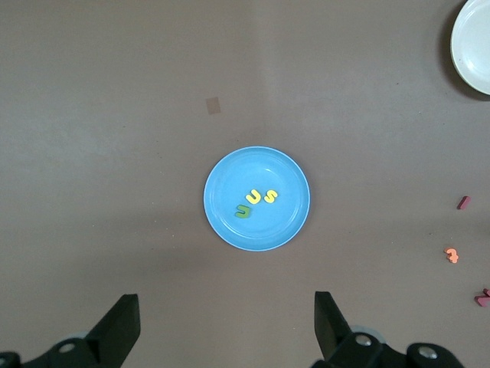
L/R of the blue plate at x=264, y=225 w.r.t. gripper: right
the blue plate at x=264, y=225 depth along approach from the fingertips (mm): 412
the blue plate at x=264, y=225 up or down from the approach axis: down
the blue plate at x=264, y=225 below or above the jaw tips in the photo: above
